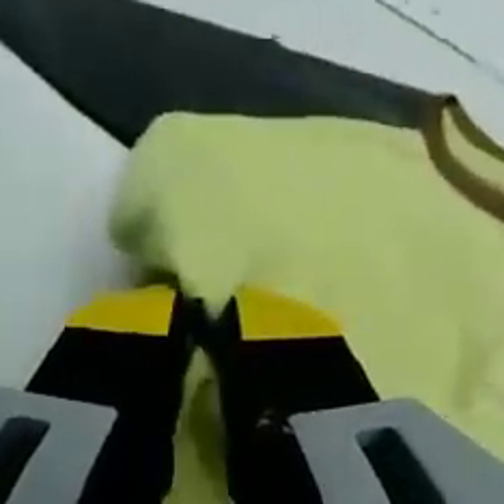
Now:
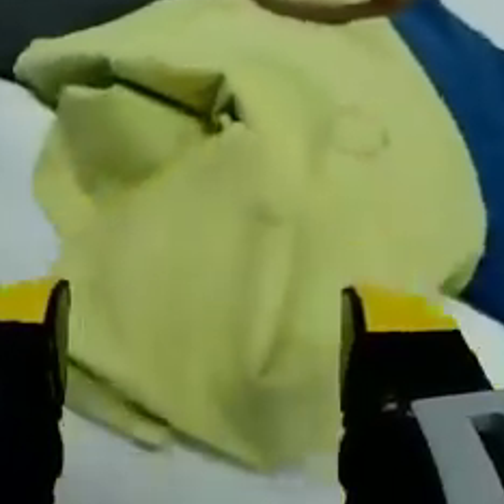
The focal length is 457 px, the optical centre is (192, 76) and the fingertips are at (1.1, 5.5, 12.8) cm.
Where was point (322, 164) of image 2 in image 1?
[469, 398]
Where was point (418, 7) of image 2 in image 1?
out of view
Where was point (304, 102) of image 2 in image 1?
[465, 321]
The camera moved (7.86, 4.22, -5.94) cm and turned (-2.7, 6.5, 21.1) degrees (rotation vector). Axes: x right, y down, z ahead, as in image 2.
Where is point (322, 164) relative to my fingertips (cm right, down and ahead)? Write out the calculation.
In image 1: (469, 398)
Lens distortion: too large to triangulate
Depth ≈ 20.8 cm
Right of the camera ≈ 6.1 cm
Down from the camera ≈ 4.2 cm
Offset = (right, down, depth) - fingertips = (6.1, 4.2, 20.8) - (1.1, 5.5, 12.8) = (5.0, -1.3, 8.0) cm
Is that point where the fingertips would close? no
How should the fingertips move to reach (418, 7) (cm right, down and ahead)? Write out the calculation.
In image 1: out of view, so can't triangulate
Depth ≈ 27.8 cm
Right of the camera ≈ 15.2 cm
Down from the camera ≈ -4.7 cm
Offset = (right, down, depth) - fingertips = (15.2, -4.7, 27.8) - (1.1, 5.5, 12.8) = (14.1, -10.2, 15.0) cm
Is that point where the fingertips would close? no
